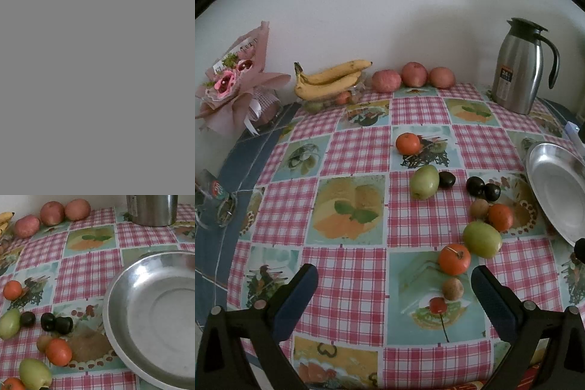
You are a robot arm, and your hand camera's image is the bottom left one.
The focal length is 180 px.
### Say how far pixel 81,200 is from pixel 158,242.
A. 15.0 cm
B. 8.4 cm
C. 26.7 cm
C

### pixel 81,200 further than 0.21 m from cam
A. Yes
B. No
A

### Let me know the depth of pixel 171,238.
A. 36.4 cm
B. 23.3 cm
A

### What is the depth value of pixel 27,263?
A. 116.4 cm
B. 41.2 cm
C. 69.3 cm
B

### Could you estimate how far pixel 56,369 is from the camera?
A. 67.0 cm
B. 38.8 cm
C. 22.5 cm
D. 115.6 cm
C

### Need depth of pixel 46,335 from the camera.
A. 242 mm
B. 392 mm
A

